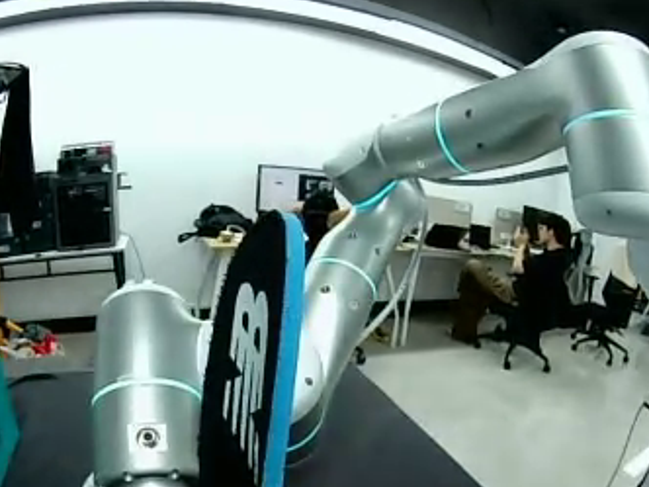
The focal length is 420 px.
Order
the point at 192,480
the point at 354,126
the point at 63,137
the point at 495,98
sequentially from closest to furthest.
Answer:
the point at 192,480, the point at 495,98, the point at 63,137, the point at 354,126

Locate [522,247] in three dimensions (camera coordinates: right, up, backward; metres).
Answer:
(1.547, 0.042, -2.981)

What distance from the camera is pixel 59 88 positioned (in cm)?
237.1

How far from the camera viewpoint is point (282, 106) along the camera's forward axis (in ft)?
9.974

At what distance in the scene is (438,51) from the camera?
10.932 ft

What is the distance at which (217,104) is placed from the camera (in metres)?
2.850

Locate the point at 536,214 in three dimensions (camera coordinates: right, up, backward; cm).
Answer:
(201.1, 37.5, -358.3)

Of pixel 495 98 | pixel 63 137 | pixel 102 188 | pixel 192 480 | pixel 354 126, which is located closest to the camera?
pixel 192 480

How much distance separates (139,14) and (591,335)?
15.656 feet

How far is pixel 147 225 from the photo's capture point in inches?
107.92

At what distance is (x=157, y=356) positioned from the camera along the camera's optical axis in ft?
0.995

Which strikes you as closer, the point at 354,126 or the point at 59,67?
the point at 59,67

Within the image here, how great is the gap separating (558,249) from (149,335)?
3.035 meters

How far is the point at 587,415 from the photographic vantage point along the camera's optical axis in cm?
214.5

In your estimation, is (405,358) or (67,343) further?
(405,358)

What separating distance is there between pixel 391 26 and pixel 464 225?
1.816 m

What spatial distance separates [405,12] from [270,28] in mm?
1076

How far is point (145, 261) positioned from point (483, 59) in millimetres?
3350

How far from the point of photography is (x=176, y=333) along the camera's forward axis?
33.2cm

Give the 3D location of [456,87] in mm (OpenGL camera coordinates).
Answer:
(1275, 1549, -3657)

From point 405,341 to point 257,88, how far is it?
224.0 cm

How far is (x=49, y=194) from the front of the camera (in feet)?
6.859

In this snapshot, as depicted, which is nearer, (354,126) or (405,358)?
(405,358)
